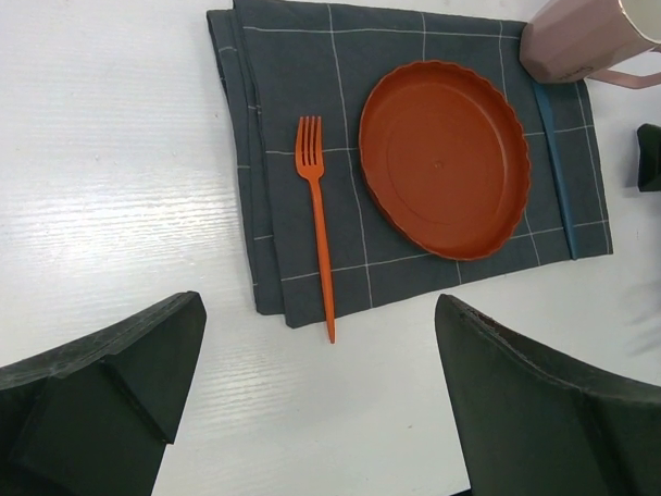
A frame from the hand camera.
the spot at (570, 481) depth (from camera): 65 mm
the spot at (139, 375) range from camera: 101 mm
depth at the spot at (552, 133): 425 mm
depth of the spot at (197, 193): 320 mm
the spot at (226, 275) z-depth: 324 mm
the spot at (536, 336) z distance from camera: 412 mm
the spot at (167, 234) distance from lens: 312 mm
